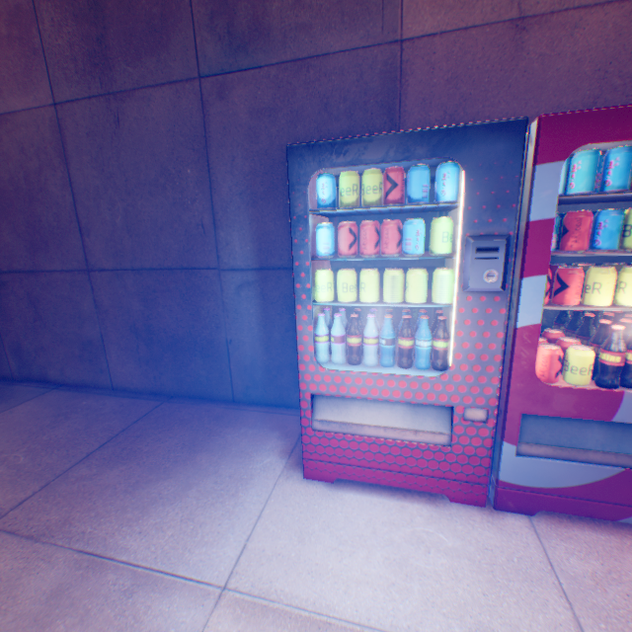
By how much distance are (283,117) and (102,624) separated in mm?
3077

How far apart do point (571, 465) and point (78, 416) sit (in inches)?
151

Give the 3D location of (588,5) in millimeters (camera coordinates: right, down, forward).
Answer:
(1582, -1806, 1838)

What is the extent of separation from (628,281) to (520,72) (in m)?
1.46

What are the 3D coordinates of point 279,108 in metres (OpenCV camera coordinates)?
(-0.27, -1.57, 2.39)

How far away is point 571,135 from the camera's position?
1.33 meters

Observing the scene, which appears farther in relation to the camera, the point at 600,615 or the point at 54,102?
the point at 54,102

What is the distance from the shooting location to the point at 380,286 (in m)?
2.42

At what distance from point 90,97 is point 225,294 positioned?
81.0 inches

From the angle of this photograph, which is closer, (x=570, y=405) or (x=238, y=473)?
(x=570, y=405)

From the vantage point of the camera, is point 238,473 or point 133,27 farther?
point 133,27

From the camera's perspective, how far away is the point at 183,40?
245 centimetres

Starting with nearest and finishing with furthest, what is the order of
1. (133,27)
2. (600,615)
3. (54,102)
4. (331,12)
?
(600,615)
(331,12)
(133,27)
(54,102)

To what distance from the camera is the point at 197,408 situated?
3055 mm

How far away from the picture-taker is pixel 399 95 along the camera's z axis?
2176 mm

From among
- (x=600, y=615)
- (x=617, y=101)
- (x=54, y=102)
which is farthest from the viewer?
(x=54, y=102)

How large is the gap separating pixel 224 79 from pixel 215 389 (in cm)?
268

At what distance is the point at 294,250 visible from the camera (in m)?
1.75

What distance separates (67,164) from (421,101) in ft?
10.4

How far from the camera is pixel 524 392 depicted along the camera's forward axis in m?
1.63

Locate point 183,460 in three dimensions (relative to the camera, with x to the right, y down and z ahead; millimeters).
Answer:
(-978, 1065, 2326)

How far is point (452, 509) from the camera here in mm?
1834

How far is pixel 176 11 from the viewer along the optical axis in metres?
2.41
